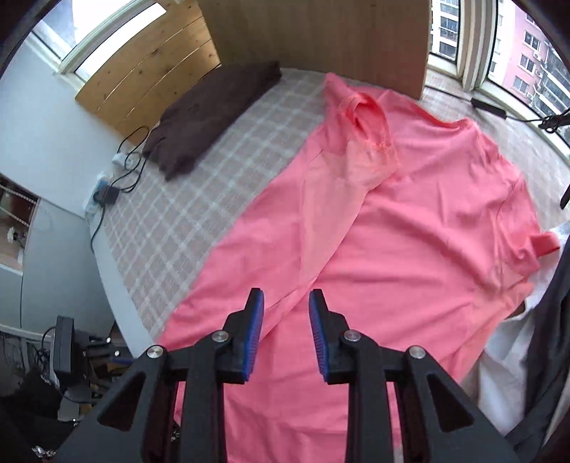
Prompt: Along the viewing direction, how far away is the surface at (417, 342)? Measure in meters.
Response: Estimated at 0.154 m.

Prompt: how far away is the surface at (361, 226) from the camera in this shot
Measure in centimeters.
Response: It's roughly 20.7 cm from the lens.

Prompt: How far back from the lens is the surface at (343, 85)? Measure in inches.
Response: 10.7 in, roughly.

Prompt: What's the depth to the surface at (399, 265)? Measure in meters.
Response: About 0.182 m.

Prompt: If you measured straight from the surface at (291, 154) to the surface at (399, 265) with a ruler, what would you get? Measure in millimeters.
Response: Estimated: 184 mm.

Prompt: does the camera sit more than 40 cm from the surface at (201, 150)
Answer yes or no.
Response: no

